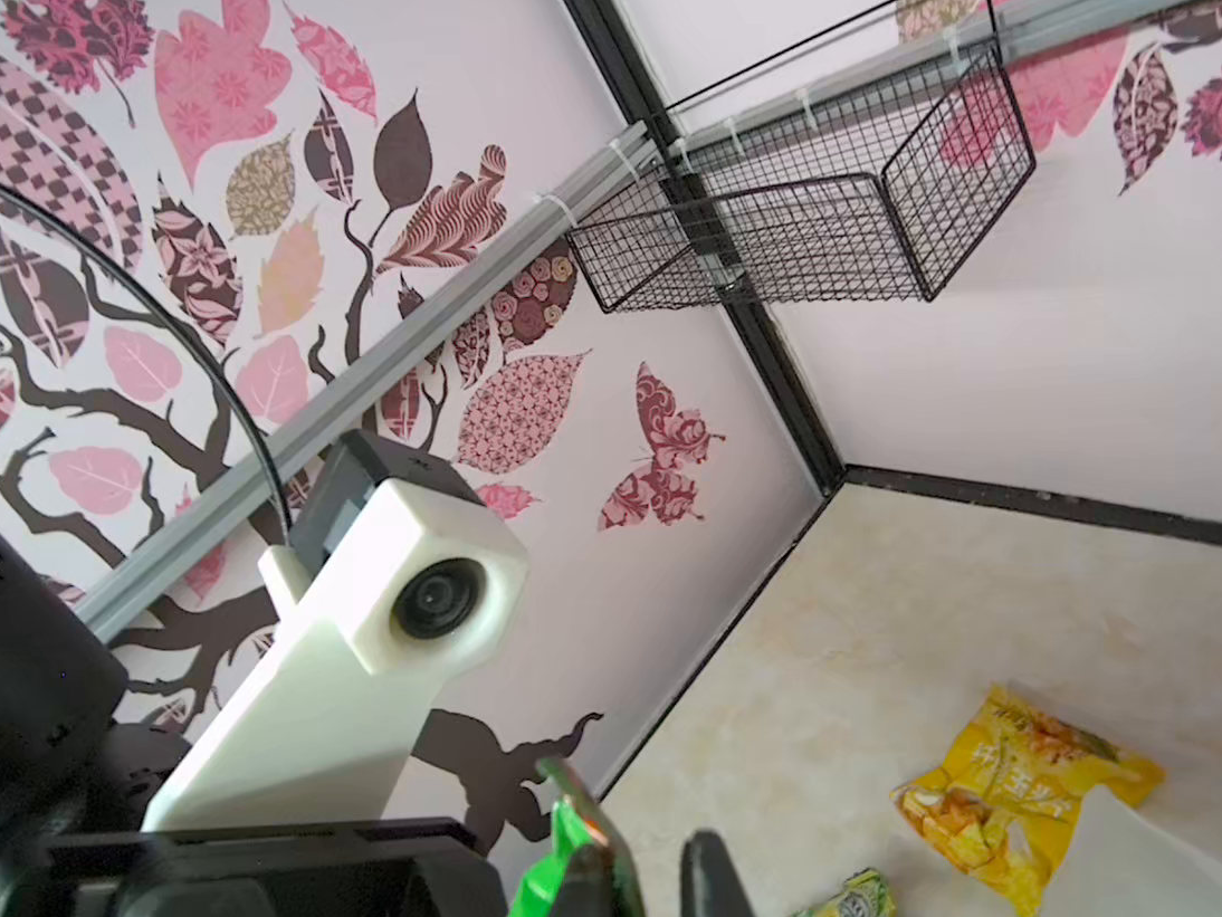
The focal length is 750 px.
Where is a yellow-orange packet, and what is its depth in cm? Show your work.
Pixel: (991, 809)
Opposite edges: (957, 865), (1080, 730)
Span in the image = sqrt((1080 - 957)**2 + (865 - 730)**2) = 183 px
True span ~ 12.6 cm
Distance from the camera = focal length * true span / span in the image = 750 * 12.6 / 183 = 51.6 cm
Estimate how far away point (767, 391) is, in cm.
91.8
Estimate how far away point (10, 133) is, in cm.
51.3
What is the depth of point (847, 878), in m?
0.565
